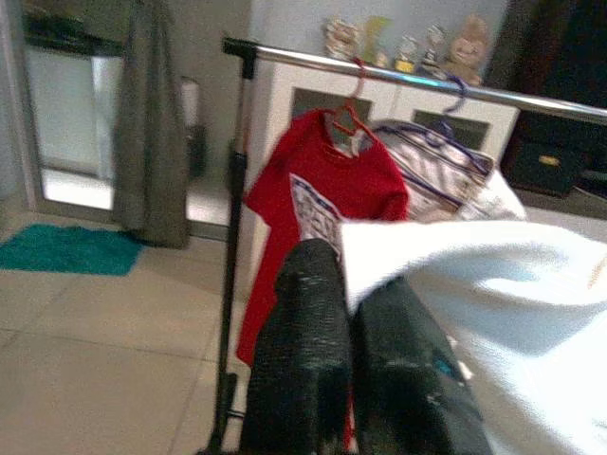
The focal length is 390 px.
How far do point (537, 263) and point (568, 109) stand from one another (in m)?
0.590

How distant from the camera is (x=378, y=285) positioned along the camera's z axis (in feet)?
0.226

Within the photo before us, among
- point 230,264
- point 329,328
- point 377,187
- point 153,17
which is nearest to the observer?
point 329,328

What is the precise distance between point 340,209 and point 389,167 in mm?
111

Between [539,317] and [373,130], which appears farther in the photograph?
[373,130]

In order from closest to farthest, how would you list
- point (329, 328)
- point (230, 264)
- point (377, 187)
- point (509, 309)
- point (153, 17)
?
point (329, 328) → point (509, 309) → point (377, 187) → point (230, 264) → point (153, 17)

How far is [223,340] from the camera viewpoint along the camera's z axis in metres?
0.774

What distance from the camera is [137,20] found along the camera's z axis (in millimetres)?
1098

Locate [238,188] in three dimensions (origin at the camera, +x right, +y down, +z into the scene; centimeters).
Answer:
(-10.9, -6.6, 62.8)

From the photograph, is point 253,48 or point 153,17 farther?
point 153,17

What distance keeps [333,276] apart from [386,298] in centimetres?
1.0

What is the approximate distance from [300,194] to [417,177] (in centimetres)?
20.0

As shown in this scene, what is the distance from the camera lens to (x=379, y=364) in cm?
5.9

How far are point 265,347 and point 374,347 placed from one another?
18 mm

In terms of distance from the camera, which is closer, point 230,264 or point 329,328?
point 329,328

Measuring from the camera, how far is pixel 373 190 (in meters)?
0.509

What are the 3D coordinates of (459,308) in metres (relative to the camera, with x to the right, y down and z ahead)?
(0.036, 0.019, 0.090)

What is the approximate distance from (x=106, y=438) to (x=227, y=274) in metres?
0.493

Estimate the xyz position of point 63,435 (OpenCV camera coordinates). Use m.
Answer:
(-0.523, 0.447, 0.829)

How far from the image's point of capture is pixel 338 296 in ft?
0.217

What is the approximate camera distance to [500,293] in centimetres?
8.8

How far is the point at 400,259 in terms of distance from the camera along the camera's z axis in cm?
7.3

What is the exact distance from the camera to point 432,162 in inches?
23.59
